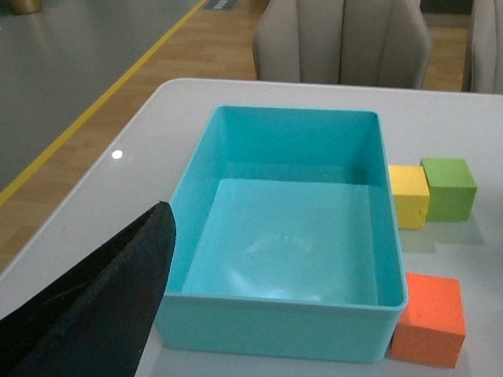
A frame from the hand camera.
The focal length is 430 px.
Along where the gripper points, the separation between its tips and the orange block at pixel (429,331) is 16 cm.
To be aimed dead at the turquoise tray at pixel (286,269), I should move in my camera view down.
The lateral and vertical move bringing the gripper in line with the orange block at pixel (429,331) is 10 cm right and 28 cm down.
